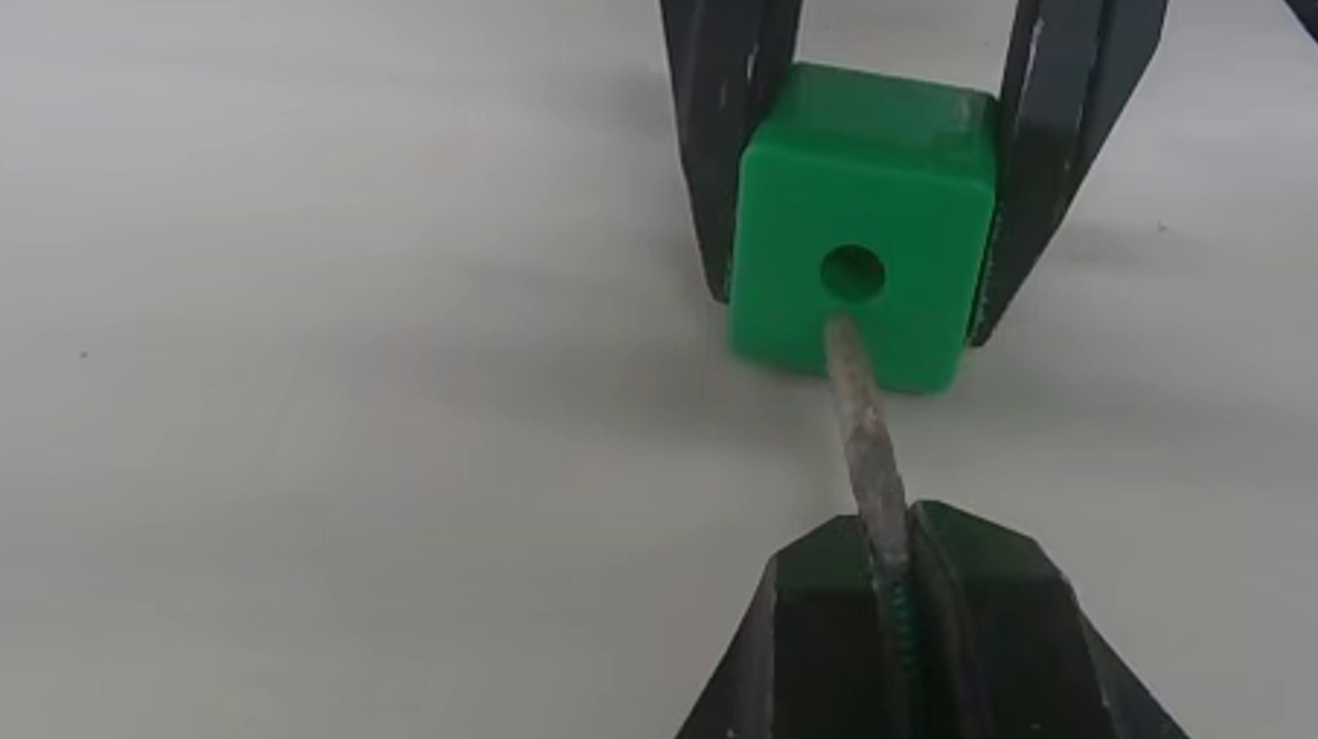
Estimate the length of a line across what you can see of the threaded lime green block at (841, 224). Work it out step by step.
Actual size: about 2.7 cm
Endpoints: (741, 207), (984, 248)
Apparent size = sqrt((984 - 741)^2 + (248 - 207)^2) = 246 px
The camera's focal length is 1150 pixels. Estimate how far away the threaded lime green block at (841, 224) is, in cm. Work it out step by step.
Distance from the camera = focal length * actual size / apparent size = 1150 * 2.7 / 246 = 12.6 cm
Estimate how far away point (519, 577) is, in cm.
11.3
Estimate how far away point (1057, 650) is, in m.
0.07
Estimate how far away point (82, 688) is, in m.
0.10
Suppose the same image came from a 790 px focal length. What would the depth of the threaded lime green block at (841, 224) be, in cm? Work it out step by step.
Distance from the camera = focal length * actual size / apparent size = 790 * 2.7 / 246 = 8.7 cm
